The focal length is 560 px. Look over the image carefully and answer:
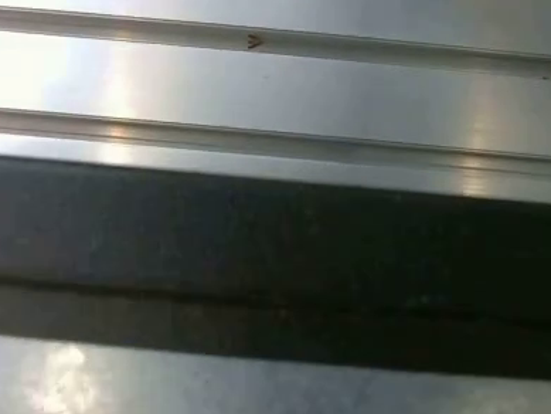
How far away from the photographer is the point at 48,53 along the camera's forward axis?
0.214 m

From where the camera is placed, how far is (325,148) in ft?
0.718

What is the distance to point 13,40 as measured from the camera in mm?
214

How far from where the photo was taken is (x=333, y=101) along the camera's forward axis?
21.7 centimetres

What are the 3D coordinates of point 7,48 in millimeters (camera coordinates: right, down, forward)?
(-103, -61, 213)

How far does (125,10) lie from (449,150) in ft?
0.451

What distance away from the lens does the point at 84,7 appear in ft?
0.708

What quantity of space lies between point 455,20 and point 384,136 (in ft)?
0.179

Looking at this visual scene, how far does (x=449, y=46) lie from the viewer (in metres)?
0.218

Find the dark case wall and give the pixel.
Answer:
(271, 261)

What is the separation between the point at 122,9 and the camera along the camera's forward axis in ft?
0.711

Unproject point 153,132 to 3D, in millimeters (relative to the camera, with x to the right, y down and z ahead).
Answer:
(-47, -29, 217)

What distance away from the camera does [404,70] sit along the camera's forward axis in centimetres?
21.9

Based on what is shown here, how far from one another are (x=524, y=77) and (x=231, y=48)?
0.381ft

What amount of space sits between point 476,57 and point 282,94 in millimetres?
78
